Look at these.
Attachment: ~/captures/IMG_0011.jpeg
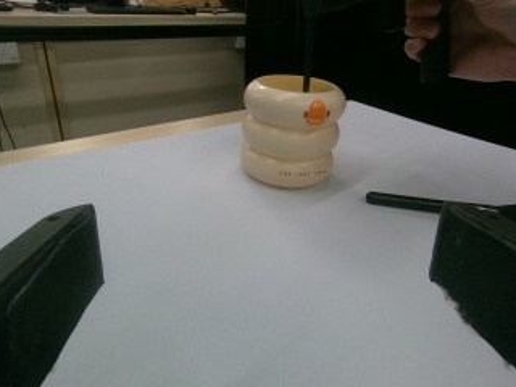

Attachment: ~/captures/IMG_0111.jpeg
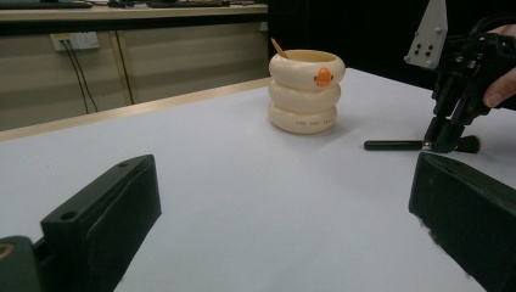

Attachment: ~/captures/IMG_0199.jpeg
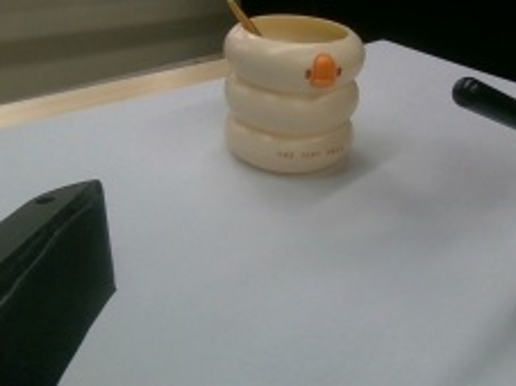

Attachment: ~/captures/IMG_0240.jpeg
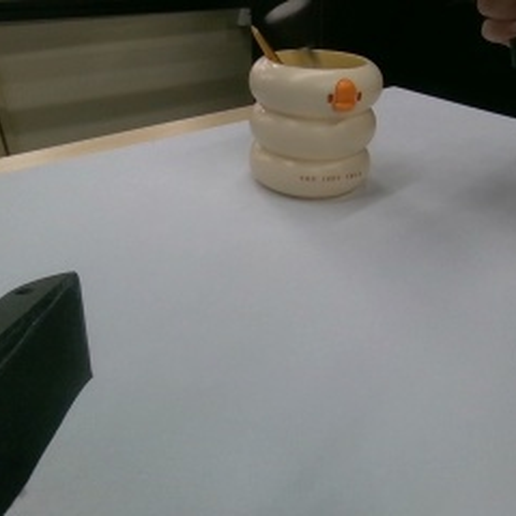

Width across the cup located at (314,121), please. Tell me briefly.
The physical width of the cup located at (314,121) comes out to 9.3 cm.
